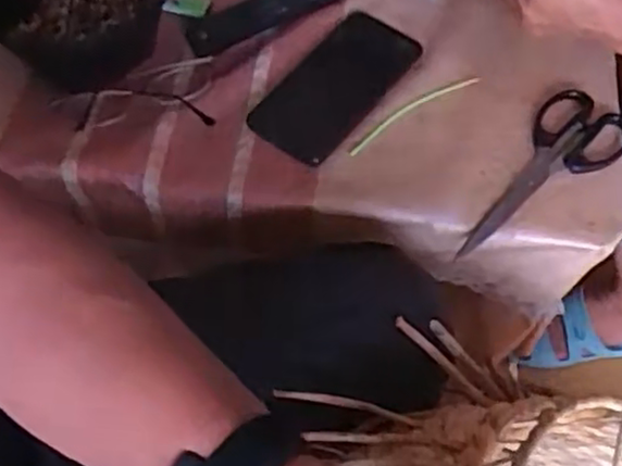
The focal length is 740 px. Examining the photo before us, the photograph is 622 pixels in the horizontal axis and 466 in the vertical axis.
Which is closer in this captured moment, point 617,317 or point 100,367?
point 100,367

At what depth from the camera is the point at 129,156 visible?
1.967ft

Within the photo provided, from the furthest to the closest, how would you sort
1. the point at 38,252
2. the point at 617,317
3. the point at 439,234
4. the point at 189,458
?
1. the point at 617,317
2. the point at 439,234
3. the point at 38,252
4. the point at 189,458

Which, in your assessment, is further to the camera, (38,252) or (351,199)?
(351,199)

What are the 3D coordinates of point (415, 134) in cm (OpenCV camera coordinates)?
(8.8, -8.3, 62.1)

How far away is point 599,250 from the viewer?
1.890 ft

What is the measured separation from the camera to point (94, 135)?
607 millimetres

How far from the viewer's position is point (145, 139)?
0.602 metres

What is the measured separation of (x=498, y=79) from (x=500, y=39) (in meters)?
0.046

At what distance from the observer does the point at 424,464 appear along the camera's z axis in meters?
0.407

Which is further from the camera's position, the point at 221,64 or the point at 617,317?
the point at 617,317

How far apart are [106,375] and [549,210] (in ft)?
1.329

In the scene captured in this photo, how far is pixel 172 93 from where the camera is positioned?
623 millimetres

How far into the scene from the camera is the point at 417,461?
40.7cm

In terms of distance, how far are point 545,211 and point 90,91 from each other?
378mm

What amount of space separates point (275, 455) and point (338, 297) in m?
0.220

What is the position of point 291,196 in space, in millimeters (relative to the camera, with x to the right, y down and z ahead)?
(-15, -29, 587)

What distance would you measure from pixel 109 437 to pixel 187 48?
458mm

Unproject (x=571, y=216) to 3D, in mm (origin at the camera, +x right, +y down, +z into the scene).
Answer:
(204, -13, 578)

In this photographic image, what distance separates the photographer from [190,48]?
664 mm

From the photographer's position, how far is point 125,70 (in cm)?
62.6

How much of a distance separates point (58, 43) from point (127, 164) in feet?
0.417

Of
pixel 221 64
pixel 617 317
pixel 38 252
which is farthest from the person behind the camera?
pixel 617 317
